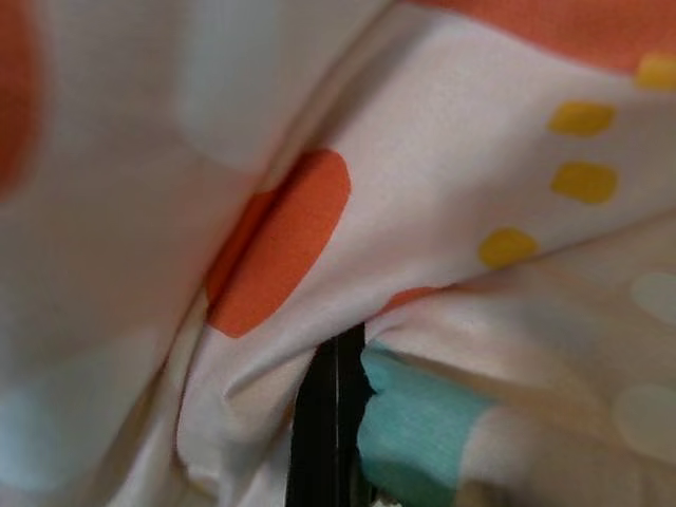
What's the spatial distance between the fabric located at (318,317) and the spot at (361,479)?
0.026 metres
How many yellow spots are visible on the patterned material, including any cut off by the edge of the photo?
Four yellow spots are visible.
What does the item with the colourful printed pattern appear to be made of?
It appears to be made of soft woven or knitted cloth.
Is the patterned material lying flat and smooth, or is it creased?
It is creased, with several folds running through it.
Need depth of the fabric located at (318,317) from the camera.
0.072 metres
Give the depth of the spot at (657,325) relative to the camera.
0.072 metres
